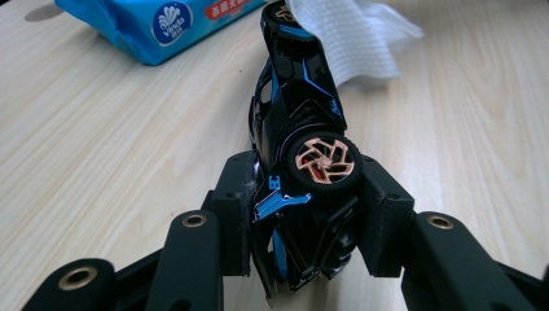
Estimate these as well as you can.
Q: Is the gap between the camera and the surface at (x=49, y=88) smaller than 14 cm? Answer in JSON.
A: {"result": false}
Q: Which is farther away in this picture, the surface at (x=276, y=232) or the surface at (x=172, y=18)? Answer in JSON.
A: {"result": "surface at (x=172, y=18)"}
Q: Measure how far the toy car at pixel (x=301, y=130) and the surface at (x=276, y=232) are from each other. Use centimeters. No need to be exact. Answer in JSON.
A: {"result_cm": 3}
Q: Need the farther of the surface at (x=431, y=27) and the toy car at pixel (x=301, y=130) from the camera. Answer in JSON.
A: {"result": "surface at (x=431, y=27)"}
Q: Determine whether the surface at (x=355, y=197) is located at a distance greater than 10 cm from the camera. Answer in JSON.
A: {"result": false}
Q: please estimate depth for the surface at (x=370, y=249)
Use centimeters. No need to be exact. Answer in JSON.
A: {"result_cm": 8}
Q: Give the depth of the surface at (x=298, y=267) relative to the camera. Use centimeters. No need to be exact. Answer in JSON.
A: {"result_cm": 8}
